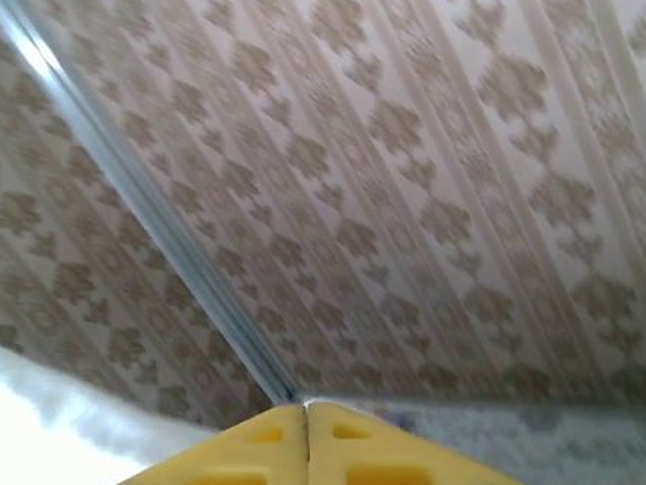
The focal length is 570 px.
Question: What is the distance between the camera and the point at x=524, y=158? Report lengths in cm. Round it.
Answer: 60

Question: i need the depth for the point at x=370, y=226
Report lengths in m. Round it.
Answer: 0.77

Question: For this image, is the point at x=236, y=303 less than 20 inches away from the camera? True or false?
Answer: false

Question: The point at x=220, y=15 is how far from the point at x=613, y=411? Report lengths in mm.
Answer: 685

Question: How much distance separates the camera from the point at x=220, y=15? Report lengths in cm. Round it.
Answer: 67

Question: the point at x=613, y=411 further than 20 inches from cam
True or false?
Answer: true

